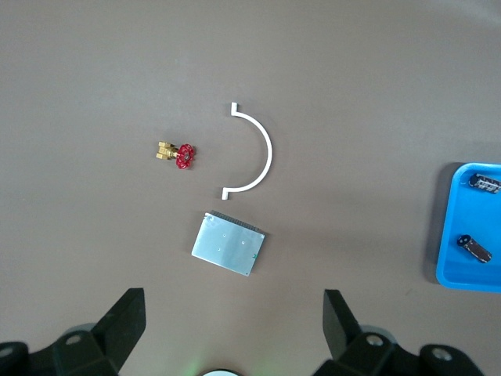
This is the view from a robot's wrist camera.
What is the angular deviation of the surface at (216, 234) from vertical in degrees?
90
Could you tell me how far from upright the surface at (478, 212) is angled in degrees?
89
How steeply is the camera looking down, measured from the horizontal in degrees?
81
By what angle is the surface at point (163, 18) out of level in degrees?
0
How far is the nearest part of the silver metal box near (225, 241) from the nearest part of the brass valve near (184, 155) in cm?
10.1
